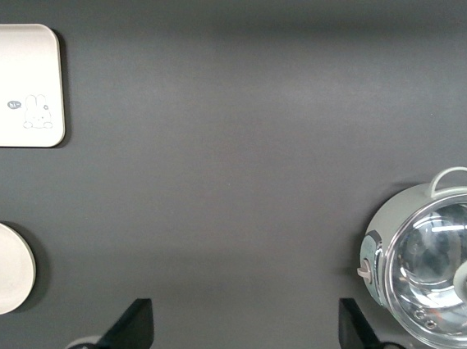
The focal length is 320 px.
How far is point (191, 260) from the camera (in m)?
0.623
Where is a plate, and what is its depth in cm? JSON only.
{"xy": [8, 269], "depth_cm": 64.7}
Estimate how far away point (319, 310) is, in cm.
61.9
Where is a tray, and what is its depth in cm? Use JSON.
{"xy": [25, 86], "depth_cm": 60.0}
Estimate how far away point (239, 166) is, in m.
0.594
